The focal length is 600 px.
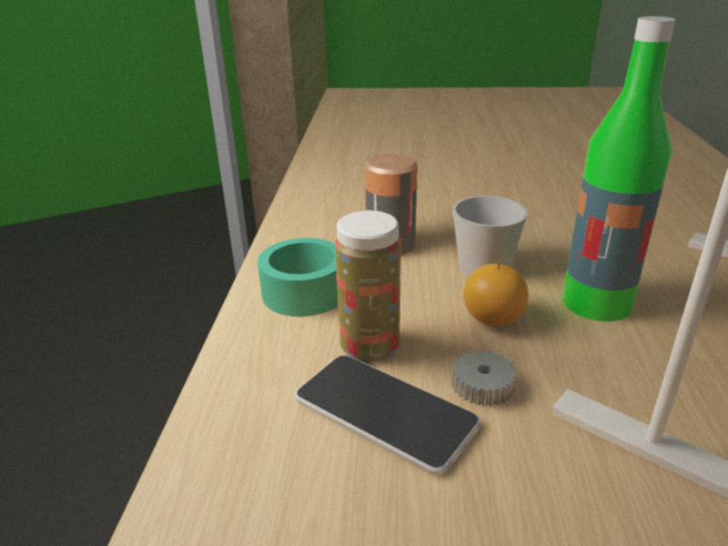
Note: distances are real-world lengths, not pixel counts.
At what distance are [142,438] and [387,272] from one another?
3.744 ft

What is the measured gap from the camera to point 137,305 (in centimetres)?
196.4

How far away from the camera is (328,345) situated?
0.62 metres

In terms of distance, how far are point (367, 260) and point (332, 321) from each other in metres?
0.15

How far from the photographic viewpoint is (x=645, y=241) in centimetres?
60.8

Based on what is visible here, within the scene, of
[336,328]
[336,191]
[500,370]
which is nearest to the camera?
[500,370]

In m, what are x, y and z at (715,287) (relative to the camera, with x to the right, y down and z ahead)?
(0.416, 0.017, 0.705)

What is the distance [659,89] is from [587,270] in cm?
18.9

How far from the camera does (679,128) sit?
48.42 inches

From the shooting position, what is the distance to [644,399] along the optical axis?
543 mm

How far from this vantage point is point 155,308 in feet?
6.38

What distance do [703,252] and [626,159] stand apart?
18.6 cm

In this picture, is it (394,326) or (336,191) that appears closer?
(394,326)

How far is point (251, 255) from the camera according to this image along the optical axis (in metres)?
0.80

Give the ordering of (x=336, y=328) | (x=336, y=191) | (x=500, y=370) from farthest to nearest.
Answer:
(x=336, y=191) → (x=336, y=328) → (x=500, y=370)

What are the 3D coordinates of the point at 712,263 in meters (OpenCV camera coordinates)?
(0.232, -0.006, 0.397)

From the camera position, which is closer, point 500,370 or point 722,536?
point 722,536

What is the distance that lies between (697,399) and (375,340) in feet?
0.98

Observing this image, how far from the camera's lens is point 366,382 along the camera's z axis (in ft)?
1.83

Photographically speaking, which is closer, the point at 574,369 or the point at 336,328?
the point at 574,369

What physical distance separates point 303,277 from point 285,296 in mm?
31

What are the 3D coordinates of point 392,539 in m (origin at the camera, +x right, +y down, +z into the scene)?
(0.020, 0.190, 0.426)

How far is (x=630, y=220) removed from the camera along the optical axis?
1.926 feet
